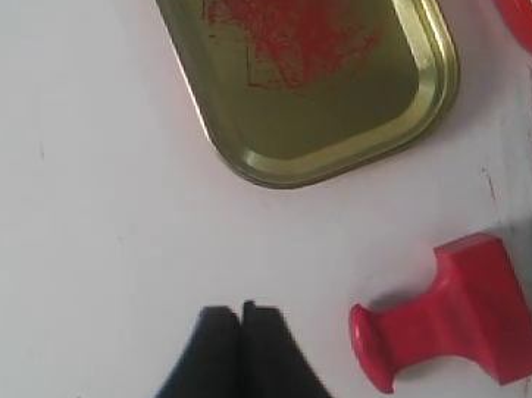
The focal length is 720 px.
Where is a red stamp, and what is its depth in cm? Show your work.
Position in the image: (451, 329)
Edges: (357, 359), (524, 296)
Size in pixels = sqrt((524 - 357)^2 + (359 - 296)^2) = 178 px
Physical size: about 5.3 cm
Depth = focal length * physical size / size in pixels = 720 * 5.3 / 178 = 21.4 cm
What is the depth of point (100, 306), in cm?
22.8
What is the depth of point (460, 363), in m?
0.24
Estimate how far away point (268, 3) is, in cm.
24.0
